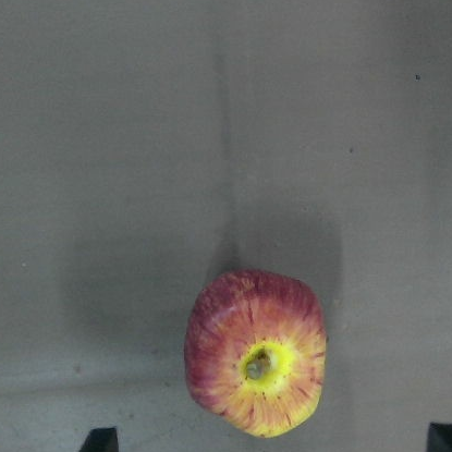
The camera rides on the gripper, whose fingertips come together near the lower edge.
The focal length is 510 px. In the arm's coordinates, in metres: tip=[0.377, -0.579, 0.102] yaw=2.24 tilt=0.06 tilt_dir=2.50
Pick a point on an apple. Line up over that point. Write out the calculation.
Apple: at (255, 345)
Going straight down, the gripper lands at: (256, 392)
Offset right in the image: about 0.000 m
Offset up in the image: about 0.018 m
Image right, in the arm's axes = (cos(yaw), sin(yaw)) = (cos(2.24), sin(2.24)) = (-0.620, 0.784)
Image up, in the arm's axes = (-sin(yaw), cos(yaw)) = (-0.784, -0.620)
Move = offset right * image right + offset up * image up = 0.000 * (-0.620, 0.784) + 0.018 * (-0.784, -0.620) = (-0.014, -0.011) m
Goal = tip + move = (0.377, -0.579) + (-0.014, -0.011) = (0.363, -0.590) m
Distance to move = sqrt((-0.014)^2 + (-0.011)^2) = 0.018 m
Lined up before moving (within 0.02 m)? 0.018 < 0.02, so yes
